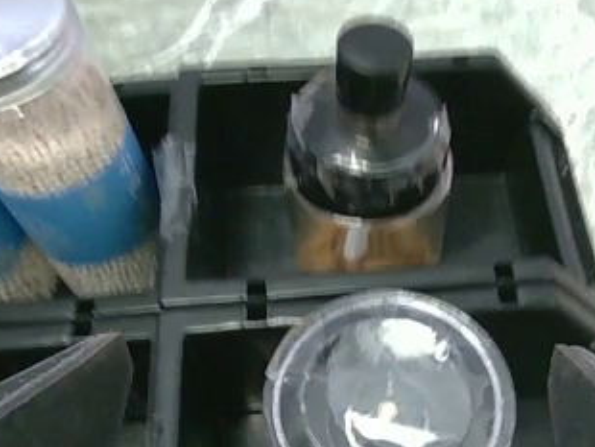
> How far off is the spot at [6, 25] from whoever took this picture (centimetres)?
around 25.9 centimetres
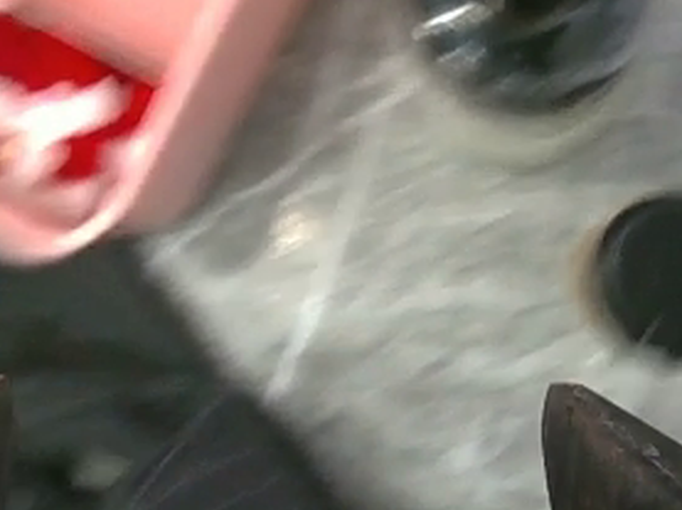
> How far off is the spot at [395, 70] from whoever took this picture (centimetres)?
around 34.0 centimetres
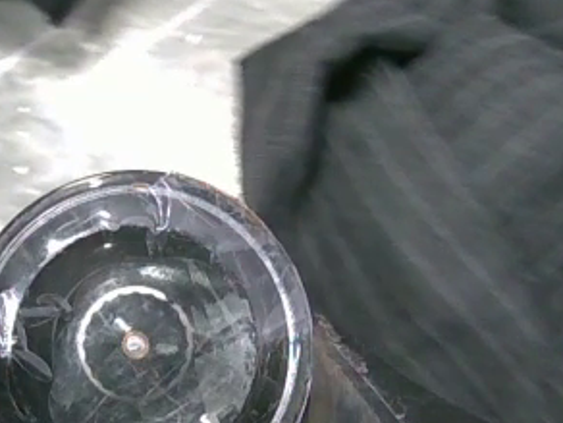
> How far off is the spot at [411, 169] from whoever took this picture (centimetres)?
around 25.2 centimetres
